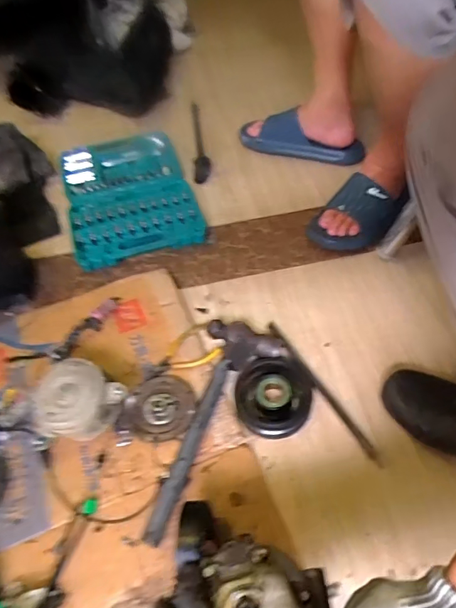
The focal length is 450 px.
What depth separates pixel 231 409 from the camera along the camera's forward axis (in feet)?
2.12

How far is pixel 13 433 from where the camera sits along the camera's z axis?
0.66m

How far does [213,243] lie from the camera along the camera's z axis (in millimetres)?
878

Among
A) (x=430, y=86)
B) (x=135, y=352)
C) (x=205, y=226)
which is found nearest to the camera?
(x=430, y=86)

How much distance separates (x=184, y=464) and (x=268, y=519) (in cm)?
12.6

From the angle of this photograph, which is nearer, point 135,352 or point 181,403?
point 181,403

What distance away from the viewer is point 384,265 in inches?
32.06

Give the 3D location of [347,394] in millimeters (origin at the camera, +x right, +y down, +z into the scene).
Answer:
(176, 135, 651)

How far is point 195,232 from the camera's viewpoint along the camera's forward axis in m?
0.88

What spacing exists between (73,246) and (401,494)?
2.318 feet

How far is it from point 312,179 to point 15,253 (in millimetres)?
631

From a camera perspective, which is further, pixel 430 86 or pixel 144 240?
pixel 144 240

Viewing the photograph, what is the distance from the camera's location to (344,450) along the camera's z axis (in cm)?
59.3

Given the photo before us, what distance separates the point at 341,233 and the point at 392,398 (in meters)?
0.35

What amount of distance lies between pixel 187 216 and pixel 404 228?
41.4 centimetres

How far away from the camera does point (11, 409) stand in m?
0.65

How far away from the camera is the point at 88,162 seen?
3.445ft

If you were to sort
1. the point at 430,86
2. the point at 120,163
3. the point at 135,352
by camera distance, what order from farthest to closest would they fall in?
the point at 120,163 → the point at 135,352 → the point at 430,86

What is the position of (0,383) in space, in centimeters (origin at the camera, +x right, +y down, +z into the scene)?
(-34.5, 12.3, 70.9)

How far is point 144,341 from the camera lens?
736 millimetres

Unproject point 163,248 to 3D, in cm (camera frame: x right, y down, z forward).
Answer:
(-12.0, -10.3, 86.6)

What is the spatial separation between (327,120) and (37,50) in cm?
94.1

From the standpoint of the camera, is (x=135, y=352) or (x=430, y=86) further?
(x=135, y=352)
